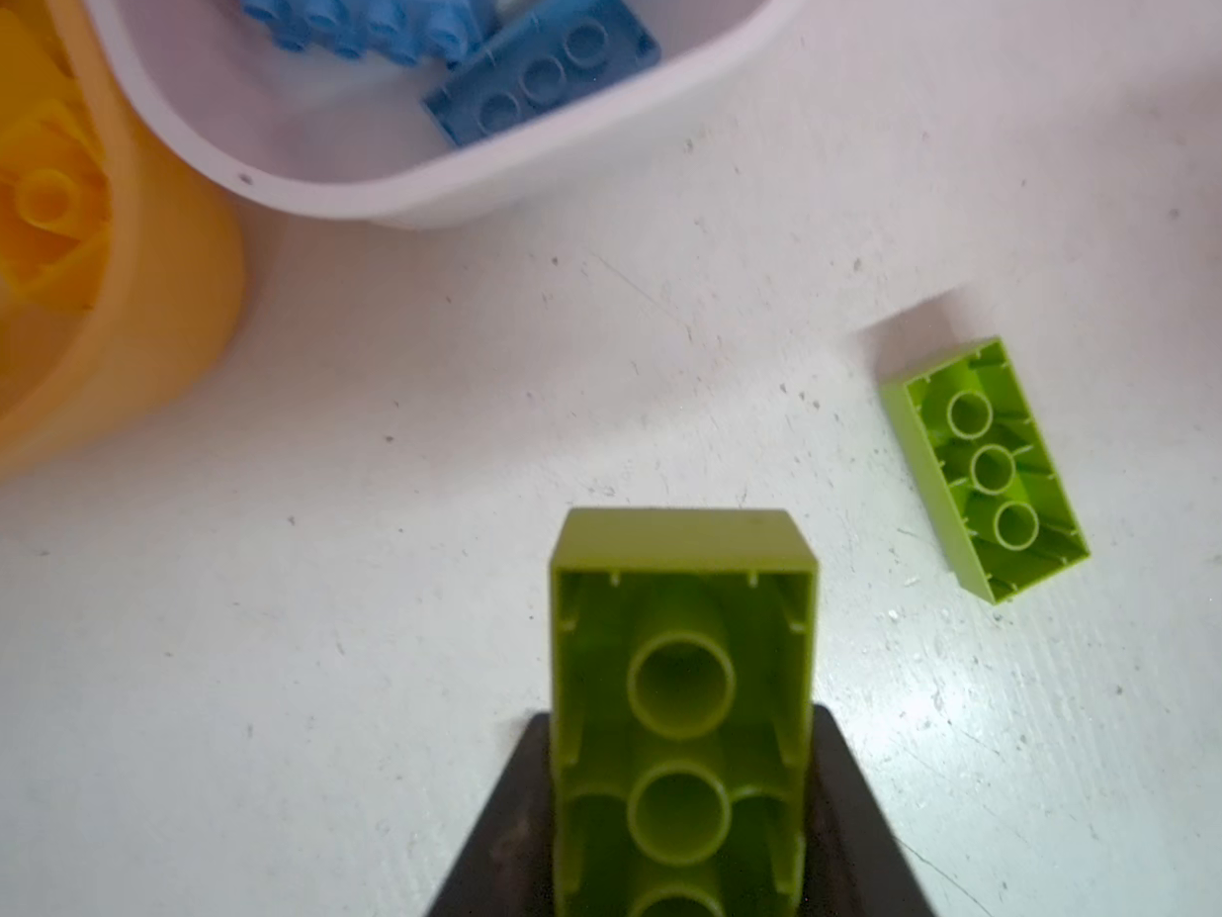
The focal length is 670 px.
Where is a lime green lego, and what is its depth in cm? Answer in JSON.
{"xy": [681, 591], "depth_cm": 8.0}
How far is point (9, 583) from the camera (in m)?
0.193
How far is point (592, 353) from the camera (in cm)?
20.4
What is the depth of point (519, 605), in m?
0.201
